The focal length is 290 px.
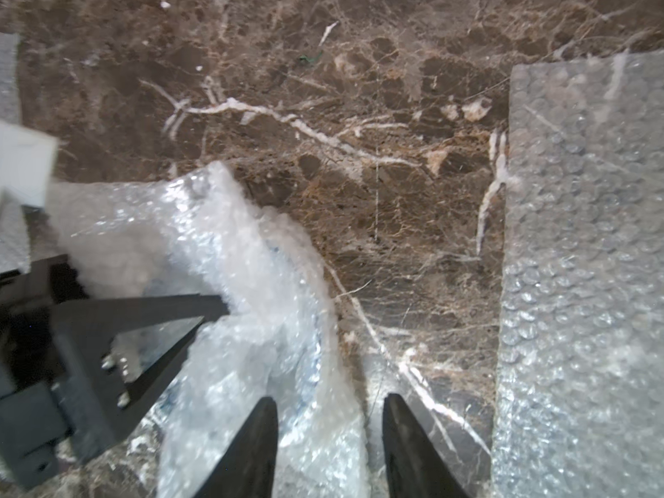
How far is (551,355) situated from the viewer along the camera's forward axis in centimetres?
17.3

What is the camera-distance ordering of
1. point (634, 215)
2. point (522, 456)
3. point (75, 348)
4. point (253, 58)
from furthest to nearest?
1. point (253, 58)
2. point (522, 456)
3. point (634, 215)
4. point (75, 348)

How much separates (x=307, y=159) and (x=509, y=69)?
135 mm

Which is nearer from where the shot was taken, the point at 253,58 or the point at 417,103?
the point at 417,103

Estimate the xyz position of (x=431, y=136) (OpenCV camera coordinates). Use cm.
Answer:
(6.4, -6.7, 18.5)

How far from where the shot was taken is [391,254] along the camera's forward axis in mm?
194

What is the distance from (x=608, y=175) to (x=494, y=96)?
0.075 m

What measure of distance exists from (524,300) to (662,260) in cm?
7.0

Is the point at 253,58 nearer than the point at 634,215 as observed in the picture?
No

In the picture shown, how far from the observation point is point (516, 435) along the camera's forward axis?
0.180m

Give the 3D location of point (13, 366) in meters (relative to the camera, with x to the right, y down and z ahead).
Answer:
(-0.124, 0.043, 0.110)

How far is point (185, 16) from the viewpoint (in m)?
0.219

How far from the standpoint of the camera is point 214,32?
0.704ft

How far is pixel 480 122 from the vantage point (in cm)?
17.8

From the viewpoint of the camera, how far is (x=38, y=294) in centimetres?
13.5

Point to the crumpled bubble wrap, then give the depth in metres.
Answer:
(240, 268), 0.165 metres

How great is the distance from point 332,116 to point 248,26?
0.298 ft

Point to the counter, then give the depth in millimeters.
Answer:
(363, 128), 194 millimeters

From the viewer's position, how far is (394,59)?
7.39 inches
